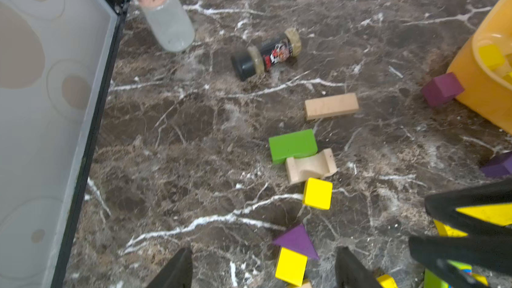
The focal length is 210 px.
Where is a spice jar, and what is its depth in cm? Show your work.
Location: (266, 53)
Edges: (233, 69), (300, 40)
Span in the image = √((300 - 233)² + (69 - 40)²) = 73 px
True span ≈ 10.9 cm
Depth = focal length · true span / span in the image = 210 · 10.9 / 73 = 31.4 cm
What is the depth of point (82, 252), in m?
0.276
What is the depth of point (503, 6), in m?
0.286
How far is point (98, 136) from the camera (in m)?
0.324
